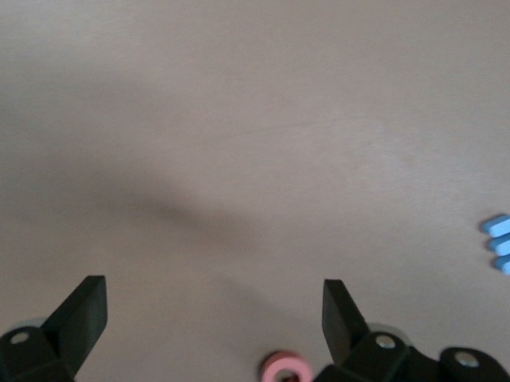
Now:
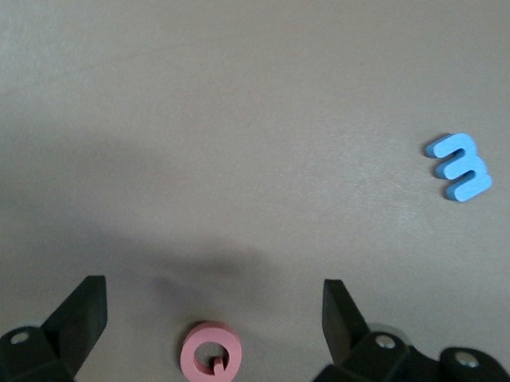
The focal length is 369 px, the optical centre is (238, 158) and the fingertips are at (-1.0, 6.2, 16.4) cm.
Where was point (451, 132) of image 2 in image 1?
[508, 213]
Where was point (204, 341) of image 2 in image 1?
[282, 368]
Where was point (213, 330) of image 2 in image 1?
[288, 360]
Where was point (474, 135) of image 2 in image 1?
out of view
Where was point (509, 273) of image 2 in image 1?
out of view
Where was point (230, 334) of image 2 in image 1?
[302, 364]
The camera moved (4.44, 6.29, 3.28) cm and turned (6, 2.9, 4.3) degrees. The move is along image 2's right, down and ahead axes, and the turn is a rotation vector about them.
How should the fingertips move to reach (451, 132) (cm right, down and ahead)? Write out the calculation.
In image 1: (508, 213)
Lens distortion: small
Without the rotation = (508, 213) rotated by (-6, -2.9, -4.3) degrees = (490, 231)
Disparity in y = 231 - 132 = 99 px
Pixels from centre = 231 - 158 = 73 px
Depth = (focal length × move down - pixels from centre × move ahead) / disparity = (369 × 6.29 - 73 × 3.28) / 99 = (2321.01 - 239.44) / 99 = 2081.57 / 99 = 21.0 cm
Right of the camera = (x - centre x) × depth / focal length = (451 - 238) × 21.0 / 369 = 12.1 cm
Down from the camera = (y - centre y) × depth / focal length = (132 - 158) × 21.0 / 369 = -1.5 cm
From the fingertips = (right, down, depth) - fingertips = (12.1, -1.5, 21.0) - (-1.0, 6.2, 16.4) = (13.1, -7.7, 4.6) cm
Between the fingers? no
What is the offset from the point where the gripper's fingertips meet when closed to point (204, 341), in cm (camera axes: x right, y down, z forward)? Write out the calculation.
In image 1: (282, 368)
Lens distortion: small
Without the rotation = (282, 368) rotated by (-6, -2.9, -4.3) degrees = (284, 418)
Disparity in x = 284 - 204 = 80 px
Pixels from centre = 284 - 238 = 46 px
Depth = (focal length × move right - pixels from centre × move ahead) / disparity = (369 × 4.44 - 46 × 3.28) / 80 = (1638.36 - 150.88) / 80 = 1487.48 / 80 = 18.6 cm
Right of the camera = (x - centre x) × depth / focal length = (204 - 238) × 18.6 / 369 = -1.7 cm
Down from the camera = (y - centre y) × depth / focal length = (341 - 158) × 18.6 / 369 = 9.2 cm
From the fingertips = (right, down, depth) - fingertips = (-1.7, 9.2, 18.6) - (-1.0, 6.2, 16.4) = (-0.7, 3.0, 2.2) cm
Between the fingers? no
